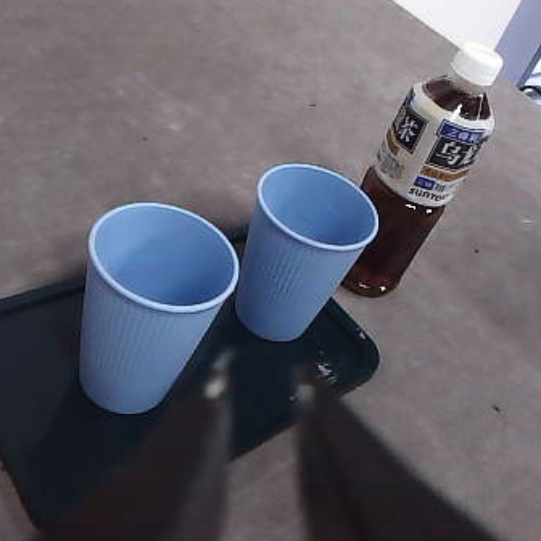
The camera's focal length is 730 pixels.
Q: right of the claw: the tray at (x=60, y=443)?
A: Nope.
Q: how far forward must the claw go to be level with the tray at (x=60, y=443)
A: That'd be 23.7 cm.
